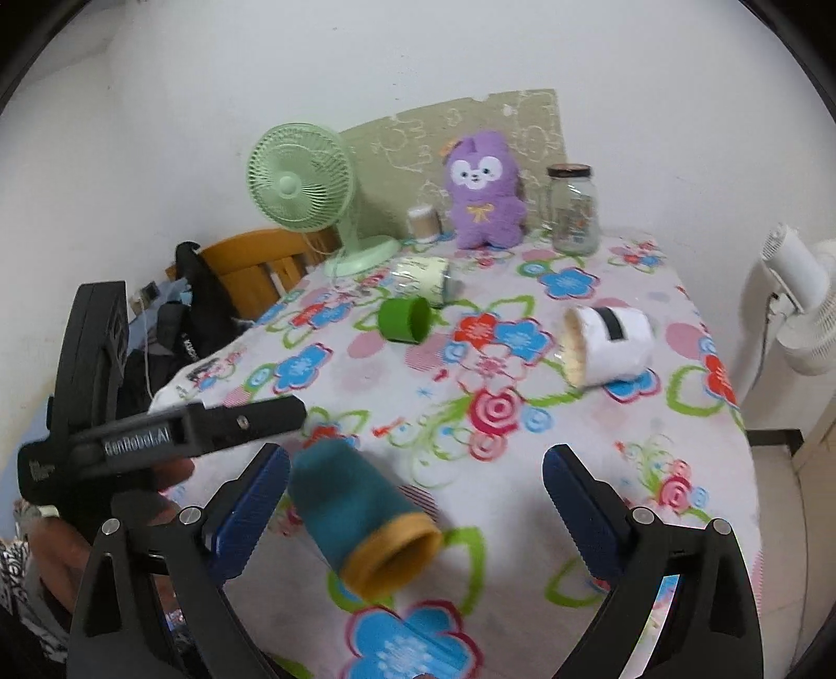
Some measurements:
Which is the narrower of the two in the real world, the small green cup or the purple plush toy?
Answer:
The small green cup
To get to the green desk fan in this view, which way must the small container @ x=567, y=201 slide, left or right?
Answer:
Left
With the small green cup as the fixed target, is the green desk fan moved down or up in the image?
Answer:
Down
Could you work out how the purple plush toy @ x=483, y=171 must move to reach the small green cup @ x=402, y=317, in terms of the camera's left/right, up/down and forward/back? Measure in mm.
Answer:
Left: 131 millimeters / down: 277 millimeters / back: 130 millimeters
